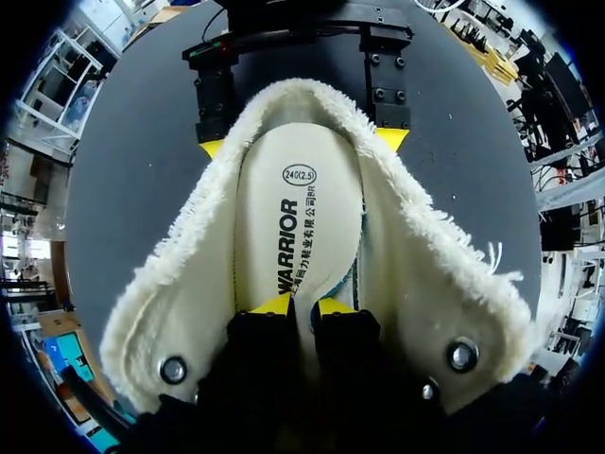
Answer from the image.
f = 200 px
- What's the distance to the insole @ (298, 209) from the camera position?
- Approximately 103 millimetres.
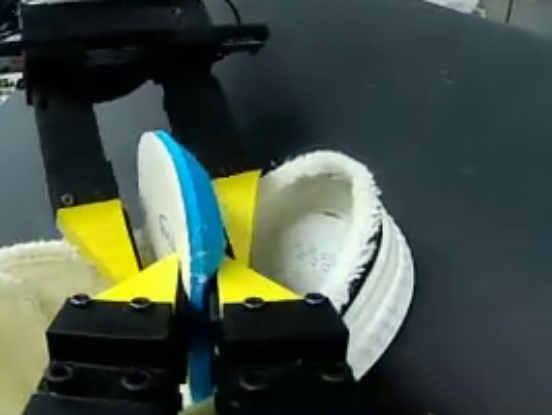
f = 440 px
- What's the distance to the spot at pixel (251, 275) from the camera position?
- Approximately 105 millimetres.
